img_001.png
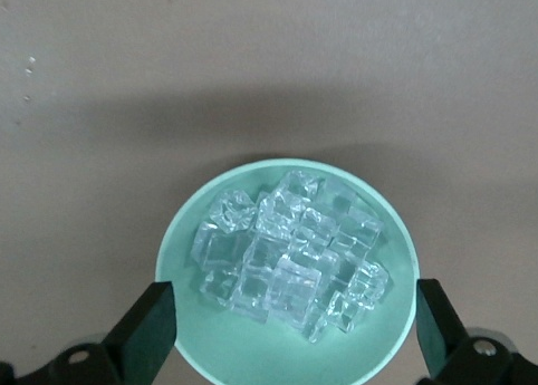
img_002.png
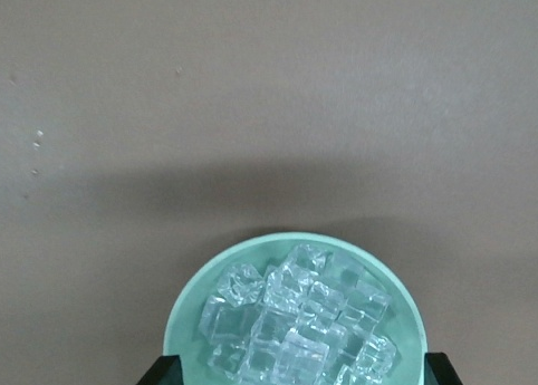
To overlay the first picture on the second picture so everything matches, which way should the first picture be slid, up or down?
down
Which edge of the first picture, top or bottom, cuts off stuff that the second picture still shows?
top
